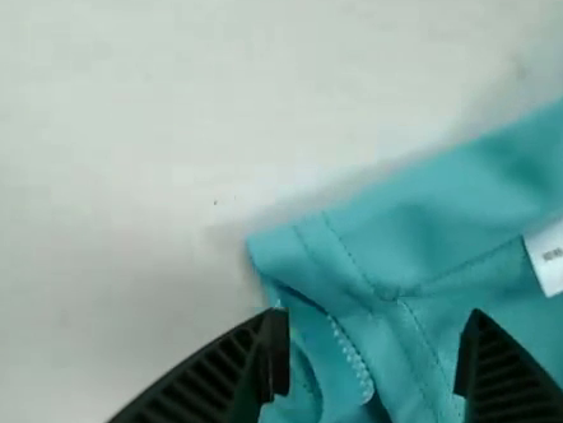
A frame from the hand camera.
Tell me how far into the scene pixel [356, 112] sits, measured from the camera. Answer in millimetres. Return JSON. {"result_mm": 140}
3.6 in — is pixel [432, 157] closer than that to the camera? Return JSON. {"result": false}
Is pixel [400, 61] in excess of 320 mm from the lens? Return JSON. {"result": false}
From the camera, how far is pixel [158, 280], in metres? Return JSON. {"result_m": 0.159}
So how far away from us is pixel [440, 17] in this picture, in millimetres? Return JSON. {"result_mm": 132}
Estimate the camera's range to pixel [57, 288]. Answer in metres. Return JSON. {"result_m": 0.161}
